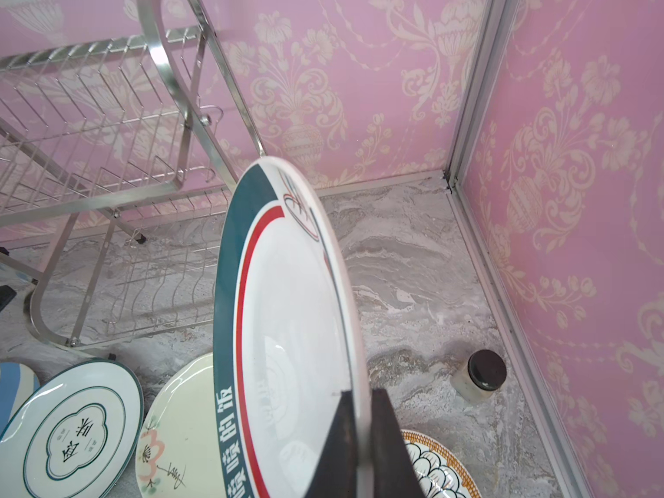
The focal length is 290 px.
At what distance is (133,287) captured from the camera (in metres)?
0.613

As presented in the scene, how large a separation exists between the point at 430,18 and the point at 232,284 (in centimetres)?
44.9

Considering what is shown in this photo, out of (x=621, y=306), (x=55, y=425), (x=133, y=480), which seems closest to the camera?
(x=621, y=306)

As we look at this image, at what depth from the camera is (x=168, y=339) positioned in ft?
1.792

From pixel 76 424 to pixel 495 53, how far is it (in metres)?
0.841

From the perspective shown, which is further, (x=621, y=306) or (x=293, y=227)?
(x=621, y=306)

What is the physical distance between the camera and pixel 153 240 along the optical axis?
26.10 inches

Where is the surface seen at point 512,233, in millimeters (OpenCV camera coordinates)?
(317, -25, 482)

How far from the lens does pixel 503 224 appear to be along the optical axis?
50.6 centimetres

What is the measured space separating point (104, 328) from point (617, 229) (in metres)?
0.787

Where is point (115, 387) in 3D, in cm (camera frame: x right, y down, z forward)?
(-33.8, 20.5, 51.0)

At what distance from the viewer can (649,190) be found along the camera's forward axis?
0.794ft

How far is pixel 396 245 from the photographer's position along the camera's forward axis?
563 millimetres

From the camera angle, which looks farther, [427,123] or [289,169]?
[427,123]

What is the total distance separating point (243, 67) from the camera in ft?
1.507

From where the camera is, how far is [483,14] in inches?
16.05

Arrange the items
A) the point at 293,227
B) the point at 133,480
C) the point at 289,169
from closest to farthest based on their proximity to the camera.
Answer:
the point at 289,169 < the point at 293,227 < the point at 133,480

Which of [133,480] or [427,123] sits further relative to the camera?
[427,123]

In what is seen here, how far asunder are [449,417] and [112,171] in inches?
28.31

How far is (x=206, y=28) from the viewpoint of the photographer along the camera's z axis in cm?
38.4

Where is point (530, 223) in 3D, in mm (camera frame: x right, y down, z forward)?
(311, -37, 426)

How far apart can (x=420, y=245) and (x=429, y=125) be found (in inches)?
9.02

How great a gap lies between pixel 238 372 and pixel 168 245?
1.685 feet
